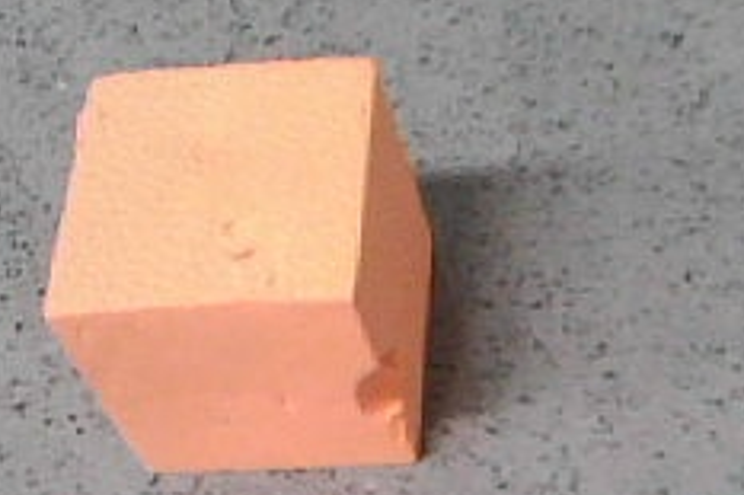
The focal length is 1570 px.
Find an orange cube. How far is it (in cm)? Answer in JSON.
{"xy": [247, 247], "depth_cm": 29.2}
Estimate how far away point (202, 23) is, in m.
0.413
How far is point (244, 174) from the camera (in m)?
0.301
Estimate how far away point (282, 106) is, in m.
0.309
